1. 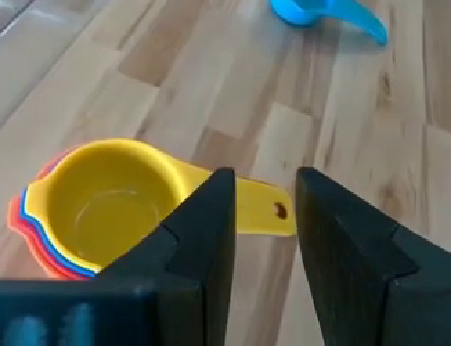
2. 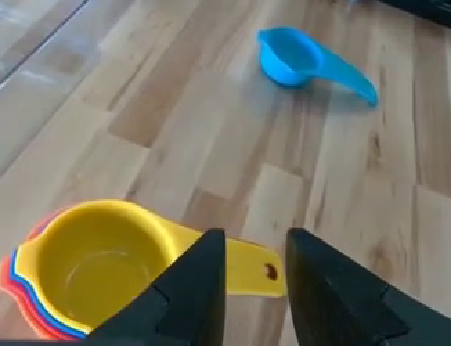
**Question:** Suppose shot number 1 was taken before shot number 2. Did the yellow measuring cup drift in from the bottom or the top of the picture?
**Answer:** the top

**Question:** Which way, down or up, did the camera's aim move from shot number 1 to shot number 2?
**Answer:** up

